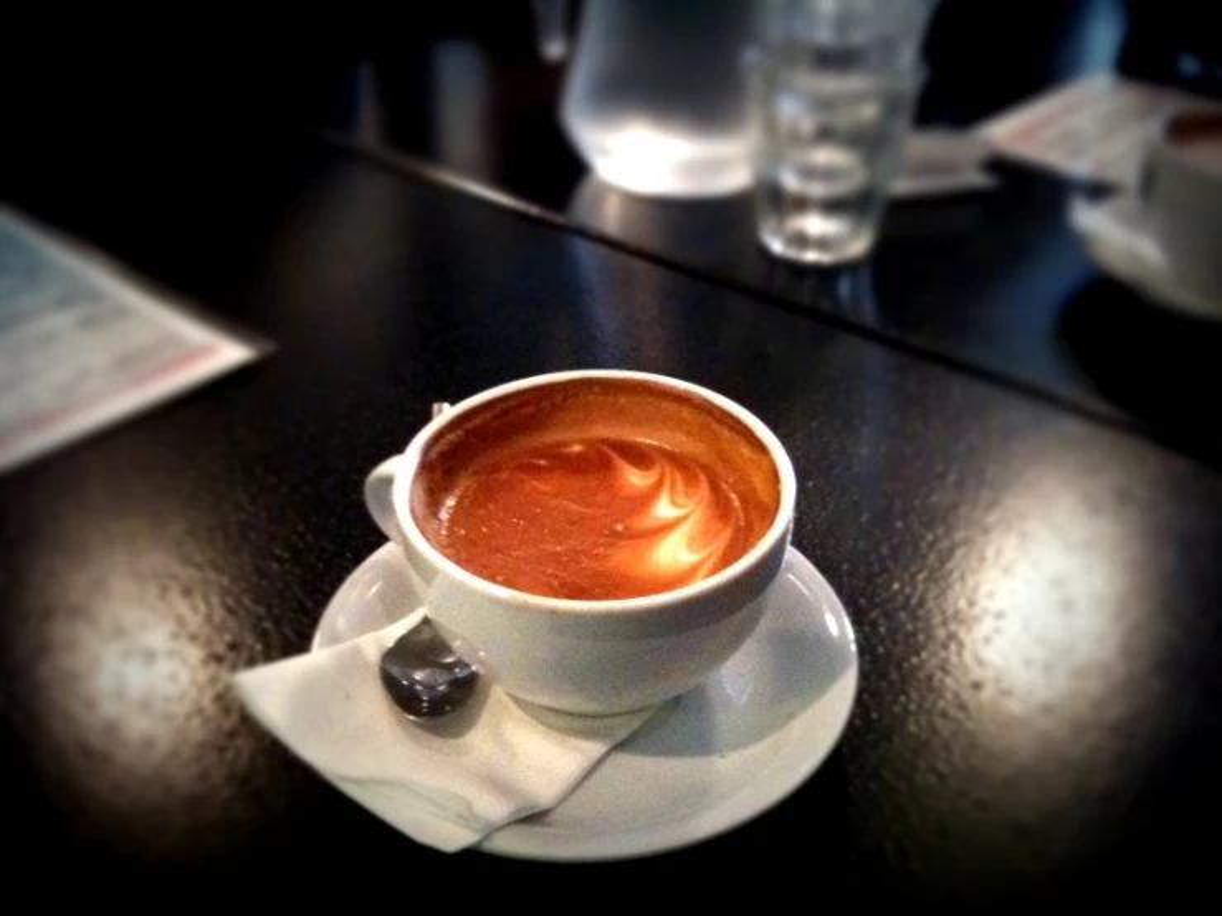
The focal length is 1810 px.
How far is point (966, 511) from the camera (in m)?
0.628
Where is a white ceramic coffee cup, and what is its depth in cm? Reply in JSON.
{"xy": [587, 629], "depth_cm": 46.3}
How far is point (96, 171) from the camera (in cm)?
97.4
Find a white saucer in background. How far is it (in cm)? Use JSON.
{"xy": [683, 738], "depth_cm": 50.3}
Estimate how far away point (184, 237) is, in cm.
86.9
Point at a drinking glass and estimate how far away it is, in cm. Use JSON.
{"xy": [825, 154], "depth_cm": 92.9}
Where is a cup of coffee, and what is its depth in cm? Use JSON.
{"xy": [591, 533], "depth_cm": 50.2}
